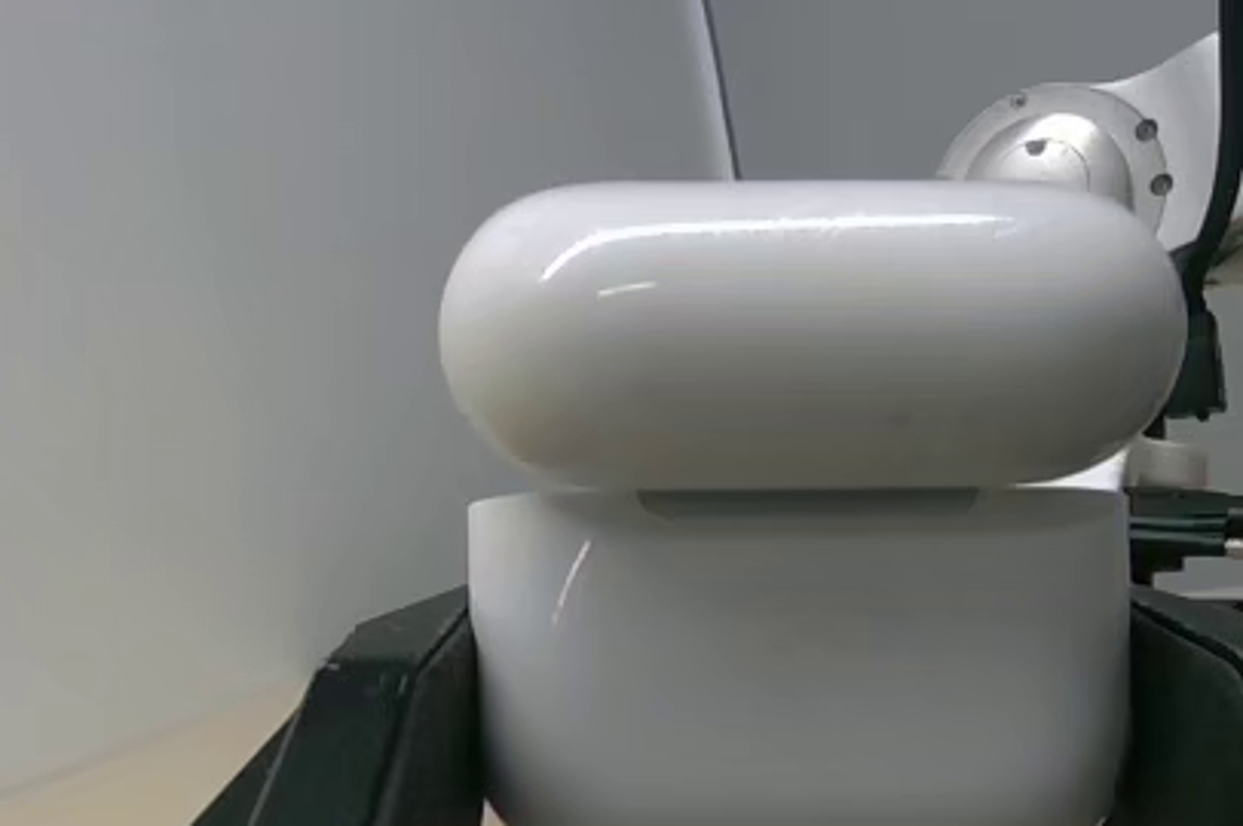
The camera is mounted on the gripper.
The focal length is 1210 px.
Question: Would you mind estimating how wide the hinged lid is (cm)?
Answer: 2.0 cm

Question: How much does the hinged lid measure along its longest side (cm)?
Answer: 4.8 cm

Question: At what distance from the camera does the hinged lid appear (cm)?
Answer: 7.4 cm

